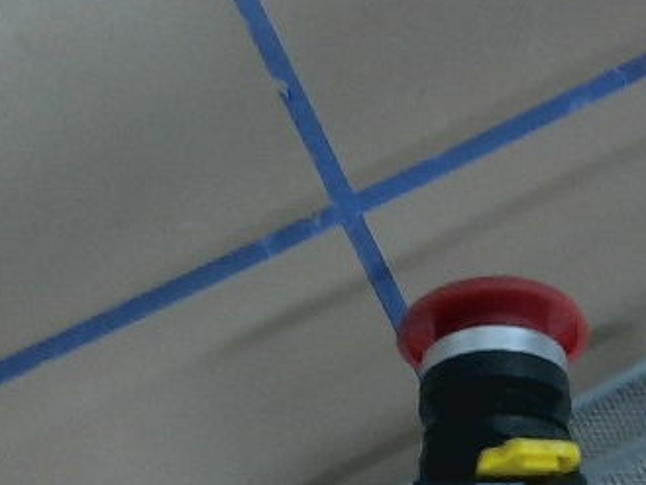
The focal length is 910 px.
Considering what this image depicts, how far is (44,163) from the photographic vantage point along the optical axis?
408mm

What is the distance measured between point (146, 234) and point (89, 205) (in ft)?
0.088

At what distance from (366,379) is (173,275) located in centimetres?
9.7

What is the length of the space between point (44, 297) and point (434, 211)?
0.175 metres

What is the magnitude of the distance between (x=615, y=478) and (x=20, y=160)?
0.978 feet

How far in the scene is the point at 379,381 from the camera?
41.7cm

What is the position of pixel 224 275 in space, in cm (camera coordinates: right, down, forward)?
(-4.3, 1.5, 41.2)

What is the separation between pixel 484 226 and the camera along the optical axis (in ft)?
1.336

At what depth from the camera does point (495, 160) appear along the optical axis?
404mm

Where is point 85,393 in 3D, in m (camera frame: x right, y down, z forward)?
(-0.104, 0.067, 0.419)

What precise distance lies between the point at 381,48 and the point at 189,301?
0.140 meters

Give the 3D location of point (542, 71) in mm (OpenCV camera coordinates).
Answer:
(97, -76, 399)

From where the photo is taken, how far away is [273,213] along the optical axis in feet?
1.340

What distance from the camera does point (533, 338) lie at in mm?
173

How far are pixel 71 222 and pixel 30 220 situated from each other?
0.056 ft

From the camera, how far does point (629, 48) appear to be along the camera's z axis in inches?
15.61

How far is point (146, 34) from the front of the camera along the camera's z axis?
400mm

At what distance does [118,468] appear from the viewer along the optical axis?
42.3 centimetres
